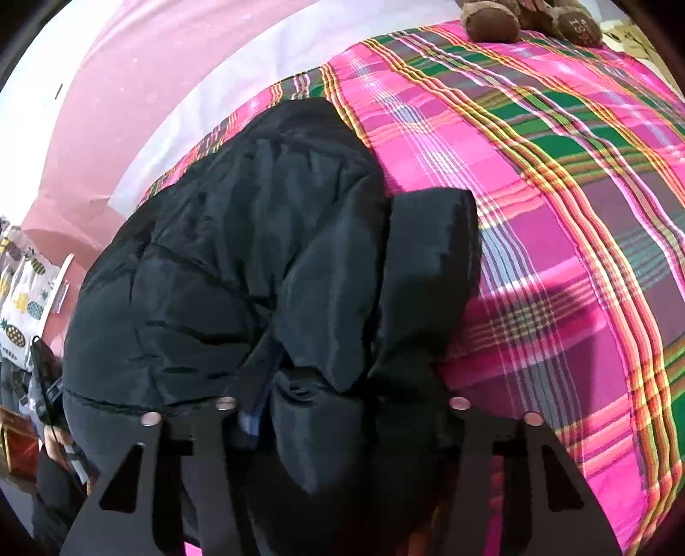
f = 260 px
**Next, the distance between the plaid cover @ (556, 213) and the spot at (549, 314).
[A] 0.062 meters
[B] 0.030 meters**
A

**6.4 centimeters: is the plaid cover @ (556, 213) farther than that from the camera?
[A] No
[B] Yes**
B

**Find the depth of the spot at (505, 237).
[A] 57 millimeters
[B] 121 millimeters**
B

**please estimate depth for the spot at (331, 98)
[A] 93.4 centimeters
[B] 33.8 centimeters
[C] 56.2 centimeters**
B

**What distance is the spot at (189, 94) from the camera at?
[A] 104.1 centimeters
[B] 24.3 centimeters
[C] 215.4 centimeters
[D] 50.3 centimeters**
D

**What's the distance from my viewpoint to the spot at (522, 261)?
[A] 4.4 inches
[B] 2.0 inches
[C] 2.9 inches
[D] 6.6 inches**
A

